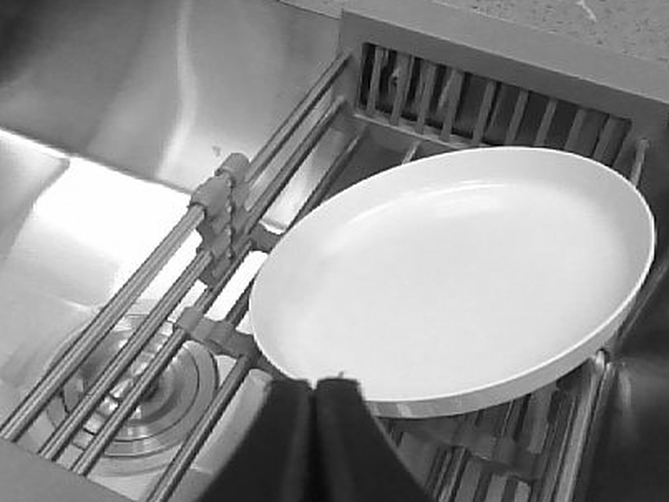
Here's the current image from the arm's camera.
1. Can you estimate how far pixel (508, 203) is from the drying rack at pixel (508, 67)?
They're about 3.6 inches apart.
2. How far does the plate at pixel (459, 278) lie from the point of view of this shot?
Estimated at 15.4 inches.
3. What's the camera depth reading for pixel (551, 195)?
Close to 16.2 inches.
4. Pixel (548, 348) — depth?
The depth is 13.1 inches.
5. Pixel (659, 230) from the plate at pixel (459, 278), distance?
Best guess: 5.7 inches.
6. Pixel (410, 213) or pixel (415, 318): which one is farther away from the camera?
That's pixel (410, 213).
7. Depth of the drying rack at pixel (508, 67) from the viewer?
18.2 inches.
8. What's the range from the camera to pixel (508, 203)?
Roughly 16.5 inches from the viewpoint.
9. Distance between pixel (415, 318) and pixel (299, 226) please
It comes to 3.4 inches.
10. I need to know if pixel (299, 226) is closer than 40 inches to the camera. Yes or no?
yes
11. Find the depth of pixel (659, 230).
18.2 inches, roughly.
